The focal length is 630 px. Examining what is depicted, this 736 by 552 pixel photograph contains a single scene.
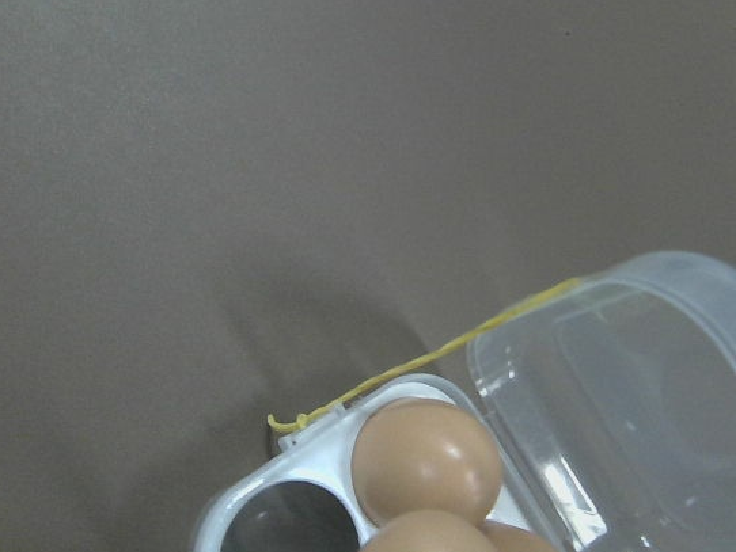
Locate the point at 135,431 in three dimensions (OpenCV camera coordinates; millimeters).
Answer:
(-74, 50, 203)

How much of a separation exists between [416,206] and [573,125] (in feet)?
0.361

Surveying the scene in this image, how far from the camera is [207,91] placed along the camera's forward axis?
0.250m

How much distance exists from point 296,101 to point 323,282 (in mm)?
80

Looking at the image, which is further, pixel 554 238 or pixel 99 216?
pixel 554 238

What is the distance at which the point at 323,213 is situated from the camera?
253 mm

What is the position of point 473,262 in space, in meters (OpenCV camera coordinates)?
(0.045, -0.006, 0.272)

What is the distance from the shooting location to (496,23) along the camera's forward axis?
32.4 cm

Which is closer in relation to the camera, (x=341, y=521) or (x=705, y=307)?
(x=341, y=521)

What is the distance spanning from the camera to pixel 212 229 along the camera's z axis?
23.3cm

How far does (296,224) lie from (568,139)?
6.10 inches

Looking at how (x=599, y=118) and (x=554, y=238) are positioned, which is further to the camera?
(x=599, y=118)

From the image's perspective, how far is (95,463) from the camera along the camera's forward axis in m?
0.196

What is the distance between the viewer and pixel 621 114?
0.339 metres

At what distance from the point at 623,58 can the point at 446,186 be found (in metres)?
0.157

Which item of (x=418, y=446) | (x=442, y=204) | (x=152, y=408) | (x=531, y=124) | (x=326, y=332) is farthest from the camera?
(x=531, y=124)

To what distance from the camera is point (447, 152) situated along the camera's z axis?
286 mm

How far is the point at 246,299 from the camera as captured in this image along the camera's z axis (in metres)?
0.230

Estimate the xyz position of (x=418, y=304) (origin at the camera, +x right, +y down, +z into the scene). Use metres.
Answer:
(0.021, 0.012, 0.256)

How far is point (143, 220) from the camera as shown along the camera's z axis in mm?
225

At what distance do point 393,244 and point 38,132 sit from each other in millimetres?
136

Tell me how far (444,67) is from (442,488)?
0.669ft

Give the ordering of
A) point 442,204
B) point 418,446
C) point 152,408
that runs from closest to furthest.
point 418,446, point 152,408, point 442,204
